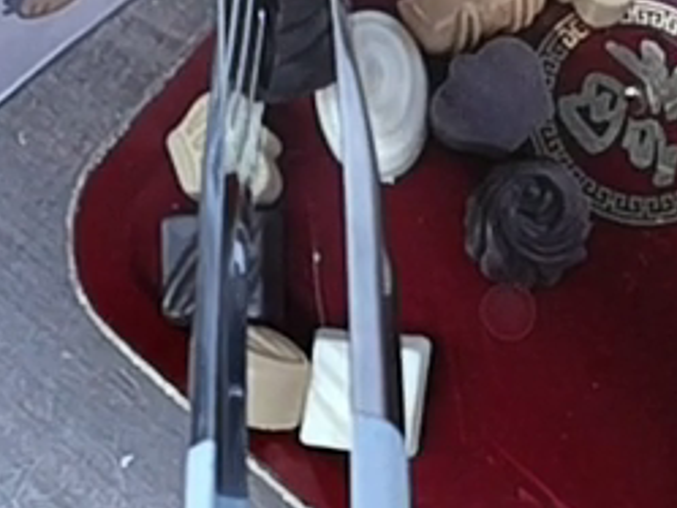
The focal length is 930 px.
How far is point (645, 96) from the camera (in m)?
0.20
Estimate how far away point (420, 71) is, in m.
0.20
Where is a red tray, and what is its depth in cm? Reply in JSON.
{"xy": [632, 422], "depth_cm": 20.1}
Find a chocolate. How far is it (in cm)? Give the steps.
Position in the image: (528, 213)
Endpoints: (466, 224), (591, 224)
Span in the image = 591 - 466 = 125 px
Real span ≈ 2.7 cm
Distance from the camera = focal length × real span / span in the image = 930 × 2.7 / 125 = 20.1 cm
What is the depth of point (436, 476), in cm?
20.7
